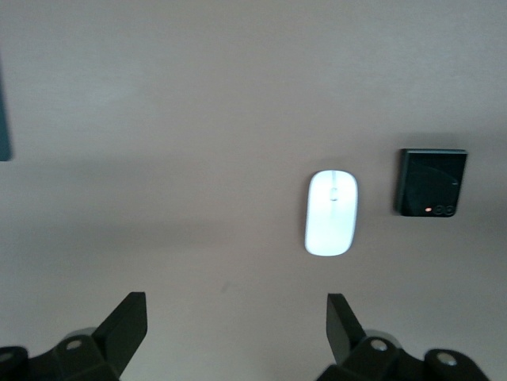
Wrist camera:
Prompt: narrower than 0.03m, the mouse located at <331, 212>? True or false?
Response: False.

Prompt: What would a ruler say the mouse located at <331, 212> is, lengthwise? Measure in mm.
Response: 109mm.

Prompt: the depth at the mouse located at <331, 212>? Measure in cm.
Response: 37.0cm.

